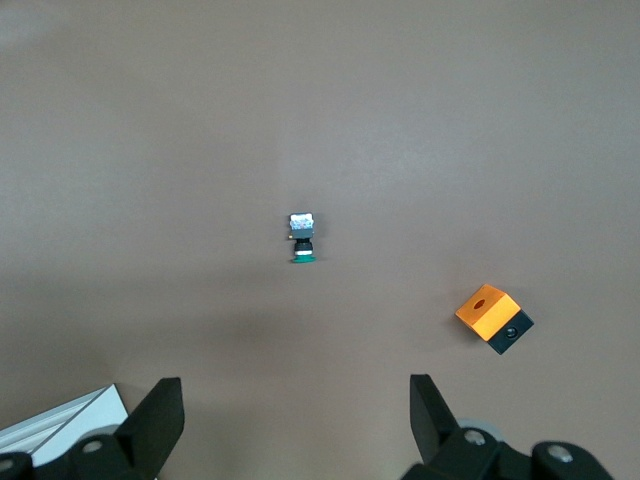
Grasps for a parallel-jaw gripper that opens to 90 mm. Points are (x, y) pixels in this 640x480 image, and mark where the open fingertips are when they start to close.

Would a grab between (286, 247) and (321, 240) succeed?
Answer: Yes

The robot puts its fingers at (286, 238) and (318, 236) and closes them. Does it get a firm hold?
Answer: Yes

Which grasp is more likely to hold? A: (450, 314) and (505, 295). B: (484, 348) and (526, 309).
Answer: B

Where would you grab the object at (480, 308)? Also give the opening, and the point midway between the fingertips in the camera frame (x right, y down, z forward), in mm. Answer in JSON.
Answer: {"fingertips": [[477, 341], [516, 301]], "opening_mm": 86, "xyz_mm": [273, 125, 602]}

